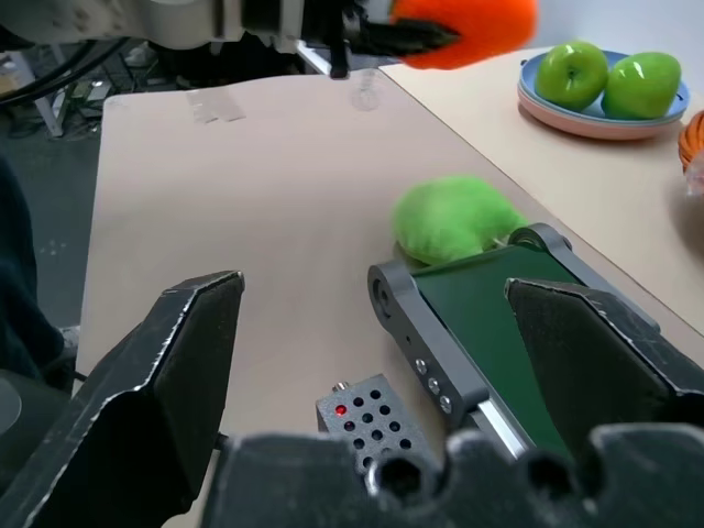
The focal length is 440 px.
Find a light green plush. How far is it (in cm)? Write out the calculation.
Location: (451, 219)
Edges: (395, 233), (509, 202)
Span in the image = sqrt((509 - 395)**2 + (233 - 202)**2) = 118 px
True span ~ 9.0 cm
Distance from the camera = focal length * true span / span in the image = 440 * 9.0 / 118 = 33.6 cm
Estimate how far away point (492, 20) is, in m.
0.249
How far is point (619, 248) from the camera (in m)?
0.357
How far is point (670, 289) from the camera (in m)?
0.321
